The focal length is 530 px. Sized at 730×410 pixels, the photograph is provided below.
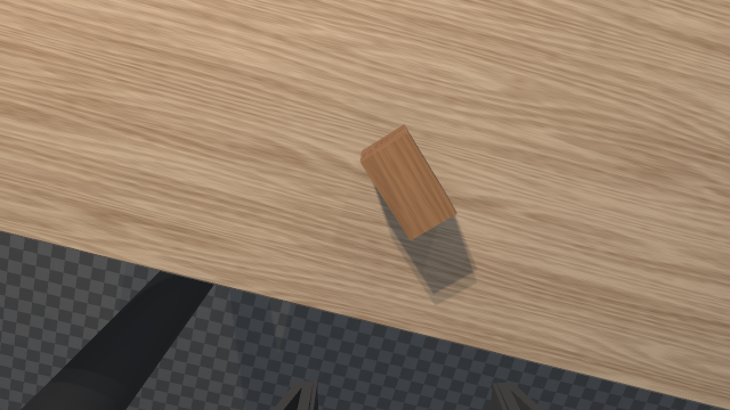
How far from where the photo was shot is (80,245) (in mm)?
342

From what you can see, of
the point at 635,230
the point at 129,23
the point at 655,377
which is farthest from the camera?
the point at 655,377

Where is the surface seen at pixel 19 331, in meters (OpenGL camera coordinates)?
(-0.922, -0.340, -1.414)

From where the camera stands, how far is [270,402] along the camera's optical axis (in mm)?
1461

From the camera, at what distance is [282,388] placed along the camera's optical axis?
4.755ft

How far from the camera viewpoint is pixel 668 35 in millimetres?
303

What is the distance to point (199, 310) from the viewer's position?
1.390 metres

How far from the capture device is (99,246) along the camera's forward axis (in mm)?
342

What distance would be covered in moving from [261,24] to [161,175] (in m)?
0.112

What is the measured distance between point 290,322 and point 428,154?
3.774 ft

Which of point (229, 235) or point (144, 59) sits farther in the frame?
point (229, 235)

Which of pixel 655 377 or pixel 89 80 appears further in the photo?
pixel 655 377

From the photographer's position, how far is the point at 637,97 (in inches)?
12.31

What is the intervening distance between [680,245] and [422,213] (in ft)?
0.575

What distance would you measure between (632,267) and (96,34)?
1.176 feet

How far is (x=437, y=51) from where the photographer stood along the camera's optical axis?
1.009ft

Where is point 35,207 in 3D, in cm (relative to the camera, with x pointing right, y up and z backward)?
(-20.9, -0.2, -33.6)
